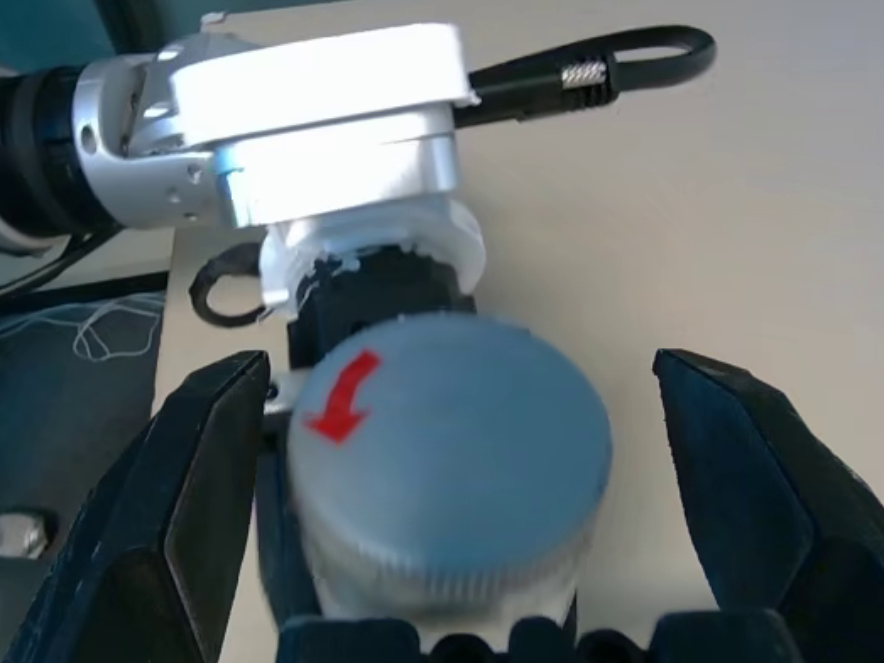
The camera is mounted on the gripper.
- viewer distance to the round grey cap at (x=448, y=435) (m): 0.107
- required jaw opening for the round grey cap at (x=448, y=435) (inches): 2.0
